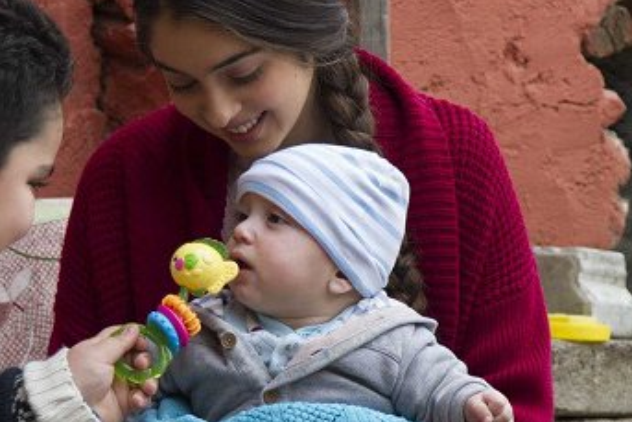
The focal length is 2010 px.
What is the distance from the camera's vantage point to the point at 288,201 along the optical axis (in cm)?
294

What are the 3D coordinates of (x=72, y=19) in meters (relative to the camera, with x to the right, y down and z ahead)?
(-0.57, -0.45, 4.68)

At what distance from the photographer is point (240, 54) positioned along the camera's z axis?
3.06 meters

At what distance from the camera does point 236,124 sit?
3.11 meters

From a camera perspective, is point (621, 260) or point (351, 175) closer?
point (351, 175)

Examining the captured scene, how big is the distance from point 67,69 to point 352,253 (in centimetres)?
56

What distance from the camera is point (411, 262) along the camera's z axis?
10.4 ft

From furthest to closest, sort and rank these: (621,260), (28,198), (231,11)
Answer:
(621,260), (231,11), (28,198)

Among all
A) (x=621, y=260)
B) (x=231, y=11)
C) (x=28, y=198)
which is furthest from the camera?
(x=621, y=260)

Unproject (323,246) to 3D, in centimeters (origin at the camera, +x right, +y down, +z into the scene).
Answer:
(1, 5, 294)

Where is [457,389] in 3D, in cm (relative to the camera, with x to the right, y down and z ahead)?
(20, 26, 289)

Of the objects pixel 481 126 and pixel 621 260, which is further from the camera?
pixel 621 260

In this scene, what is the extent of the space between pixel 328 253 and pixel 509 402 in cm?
38

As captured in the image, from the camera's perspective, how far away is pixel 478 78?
5006mm

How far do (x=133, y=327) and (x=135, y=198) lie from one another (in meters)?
0.46

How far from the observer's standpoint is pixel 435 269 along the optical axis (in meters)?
3.18

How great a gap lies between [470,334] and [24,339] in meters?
1.10

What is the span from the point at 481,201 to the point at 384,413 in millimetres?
447

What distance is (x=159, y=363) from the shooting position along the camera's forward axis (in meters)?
2.86

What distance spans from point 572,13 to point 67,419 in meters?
2.70

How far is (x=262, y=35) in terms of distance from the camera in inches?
121

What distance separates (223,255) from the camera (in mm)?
2987
